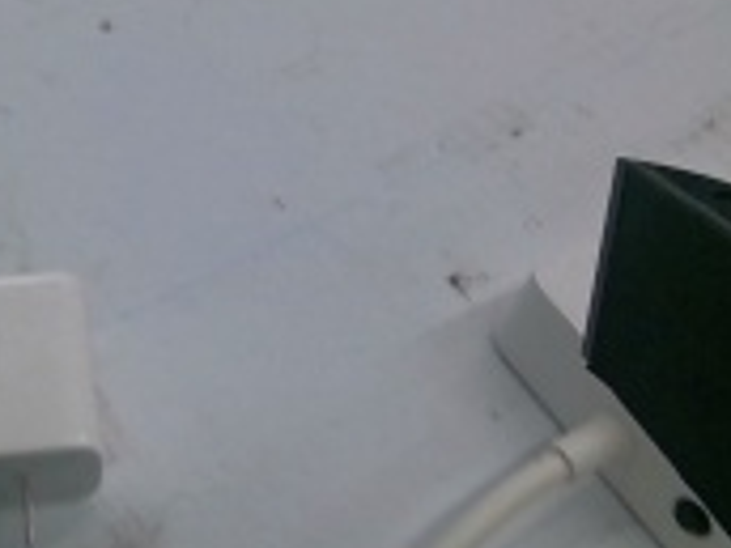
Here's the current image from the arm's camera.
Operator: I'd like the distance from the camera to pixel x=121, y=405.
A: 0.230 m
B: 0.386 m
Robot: A
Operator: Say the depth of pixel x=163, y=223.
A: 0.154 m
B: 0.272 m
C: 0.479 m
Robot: B
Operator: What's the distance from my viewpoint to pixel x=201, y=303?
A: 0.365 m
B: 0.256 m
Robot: B
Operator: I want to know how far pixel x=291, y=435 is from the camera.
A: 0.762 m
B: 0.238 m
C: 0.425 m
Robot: B
